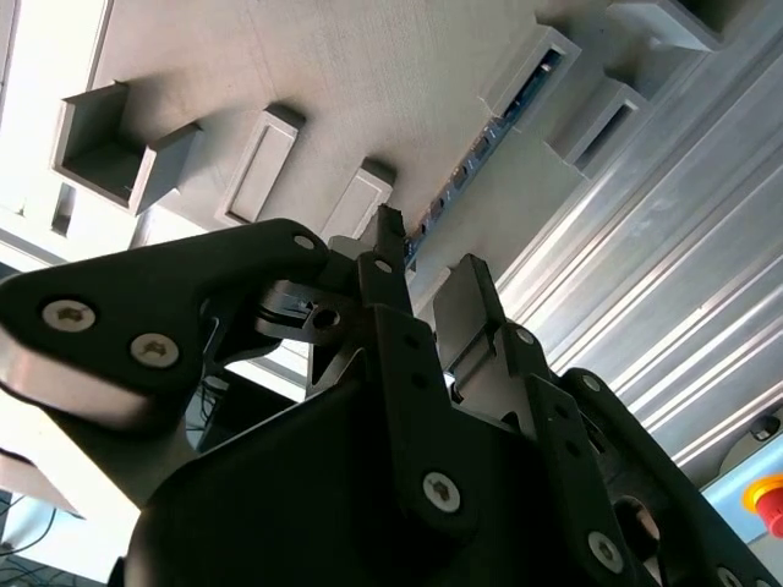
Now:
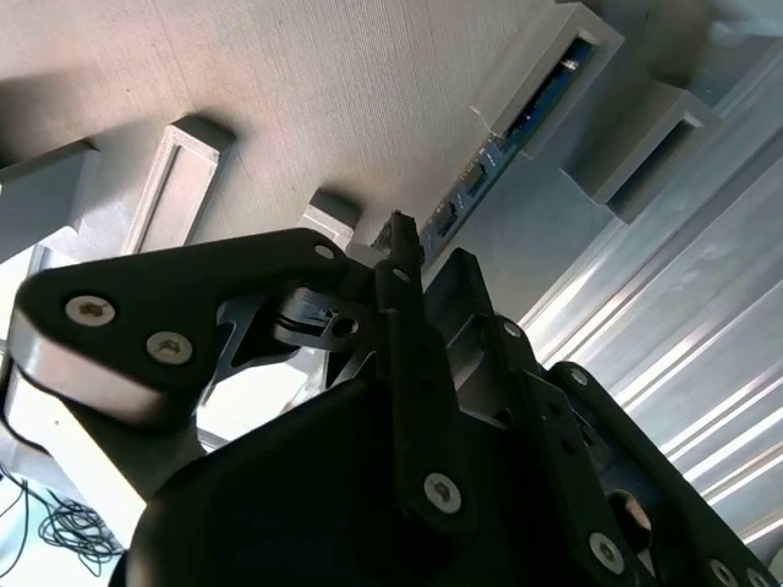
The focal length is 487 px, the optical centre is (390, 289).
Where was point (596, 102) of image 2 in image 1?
[568, 92]
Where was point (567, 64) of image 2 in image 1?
[543, 67]
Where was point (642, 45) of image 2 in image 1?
[600, 51]
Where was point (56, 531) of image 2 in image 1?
hidden
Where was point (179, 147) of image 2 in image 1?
[268, 126]
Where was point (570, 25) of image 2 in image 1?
[545, 40]
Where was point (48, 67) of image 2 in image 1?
[173, 70]
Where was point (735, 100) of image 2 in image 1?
[670, 90]
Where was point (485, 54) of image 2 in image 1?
[488, 58]
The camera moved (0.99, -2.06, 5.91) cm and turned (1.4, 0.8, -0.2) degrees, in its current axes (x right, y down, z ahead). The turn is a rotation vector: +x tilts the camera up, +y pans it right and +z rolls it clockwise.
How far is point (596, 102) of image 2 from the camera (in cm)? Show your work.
Match in image 1: (568, 92)
Lens distortion: small
Corrected for the turn = (568, 92) rotated by (-1.4, -0.8, 0.2) degrees = (559, 107)
Parallax in x = 559 - 596 = -37 px
Pixels from centre = 559 - 390 = 169 px
Depth = (focal length * move right - pixels from centre * move ahead) / parallax = (487 * 0.99 - 169 * 5.91) / (-37) = (482.13 - 998.79) / (-37) = -516.66 / (-37) = 14.0 cm
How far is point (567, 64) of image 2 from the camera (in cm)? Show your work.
Match in image 1: (543, 67)
Lens distortion: small
Corrected for the turn = (543, 67) rotated by (-1.4, -0.8, 0.2) degrees = (535, 83)
Parallax in x = 535 - 567 = -32 px
Pixels from centre = 535 - 390 = 145 px
Depth = (focal length * move right - pixels from centre * move ahead) / parallax = (487 * 0.99 - 145 * 5.91) / (-32) = (482.13 - 856.95) / (-32) = -374.82 / (-32) = 11.7 cm
